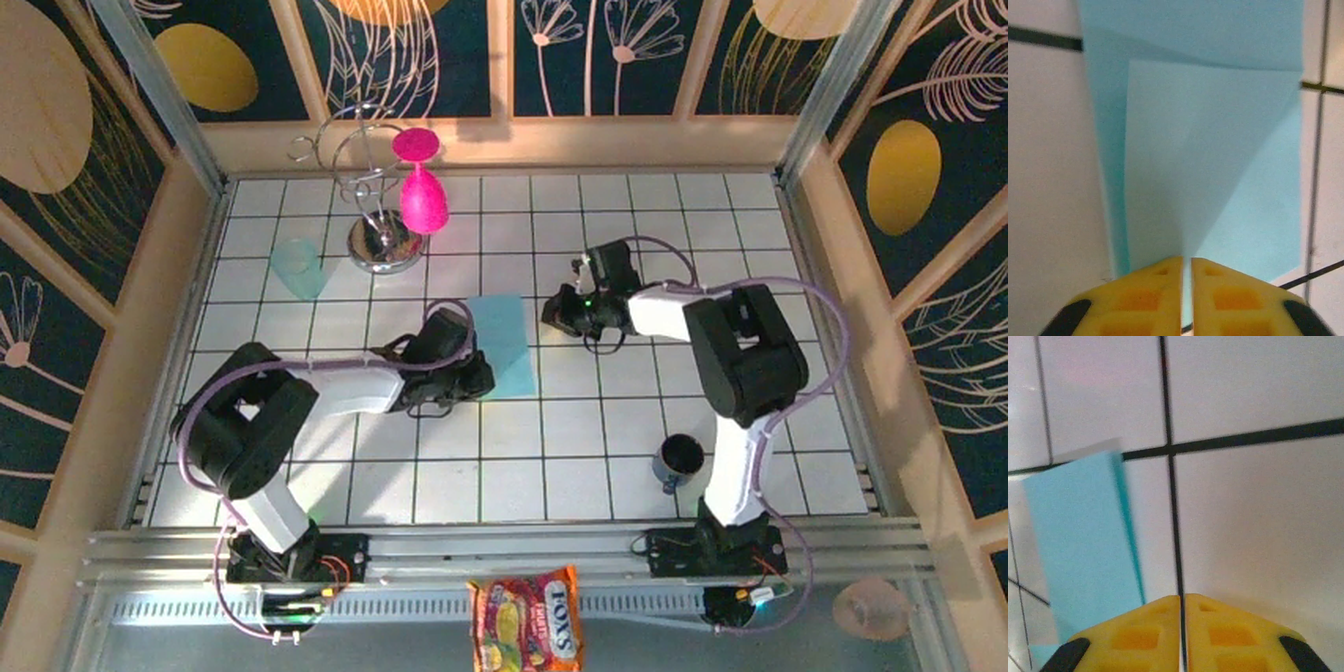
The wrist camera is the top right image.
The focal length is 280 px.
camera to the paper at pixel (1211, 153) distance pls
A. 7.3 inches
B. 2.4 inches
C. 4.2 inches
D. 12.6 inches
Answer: C
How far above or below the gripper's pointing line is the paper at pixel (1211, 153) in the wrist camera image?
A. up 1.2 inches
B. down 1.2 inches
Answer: A
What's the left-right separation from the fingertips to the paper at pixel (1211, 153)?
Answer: right 0.4 inches
